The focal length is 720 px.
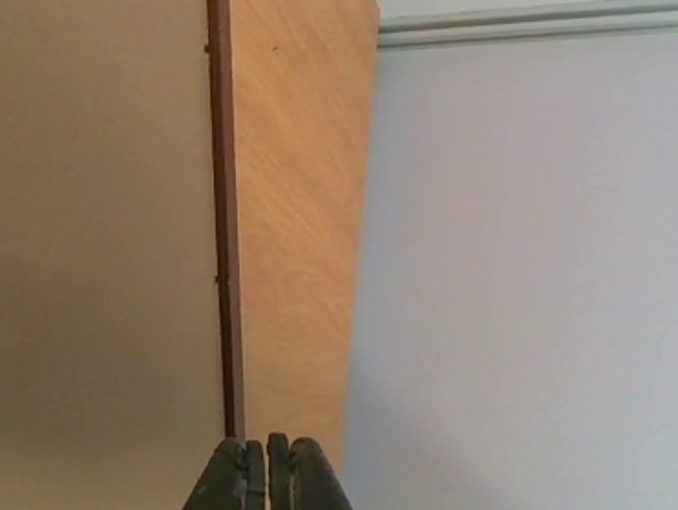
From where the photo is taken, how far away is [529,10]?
0.810m

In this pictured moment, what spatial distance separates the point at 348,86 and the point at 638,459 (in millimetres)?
444

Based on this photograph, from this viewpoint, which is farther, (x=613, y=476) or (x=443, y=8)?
(x=443, y=8)

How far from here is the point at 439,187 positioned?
80.9cm

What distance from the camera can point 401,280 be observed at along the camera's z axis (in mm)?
792

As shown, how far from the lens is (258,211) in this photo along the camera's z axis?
1.630 ft

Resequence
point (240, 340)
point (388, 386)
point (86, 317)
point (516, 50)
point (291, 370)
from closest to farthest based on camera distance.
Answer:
point (86, 317)
point (240, 340)
point (291, 370)
point (388, 386)
point (516, 50)

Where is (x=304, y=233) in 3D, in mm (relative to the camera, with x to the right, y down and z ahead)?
(-30, -18, 593)

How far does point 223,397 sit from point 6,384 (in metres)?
0.191

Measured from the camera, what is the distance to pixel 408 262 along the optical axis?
79.5 centimetres

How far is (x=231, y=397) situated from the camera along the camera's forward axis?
1.427ft

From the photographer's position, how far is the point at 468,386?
29.45 inches

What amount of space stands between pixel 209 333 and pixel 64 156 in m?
0.161

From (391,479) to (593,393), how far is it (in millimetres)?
213

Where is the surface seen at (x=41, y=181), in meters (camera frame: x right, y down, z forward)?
(-0.115, -0.028, 0.266)

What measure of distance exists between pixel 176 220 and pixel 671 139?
58.3cm

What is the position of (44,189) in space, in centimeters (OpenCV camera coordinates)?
(-11.5, -2.6, 26.8)

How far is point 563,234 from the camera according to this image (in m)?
0.764

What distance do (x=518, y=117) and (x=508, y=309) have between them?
0.215 meters

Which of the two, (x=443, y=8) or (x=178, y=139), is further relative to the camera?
(x=443, y=8)

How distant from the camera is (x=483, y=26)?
2.725 ft

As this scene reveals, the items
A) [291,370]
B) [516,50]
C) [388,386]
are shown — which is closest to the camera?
[291,370]
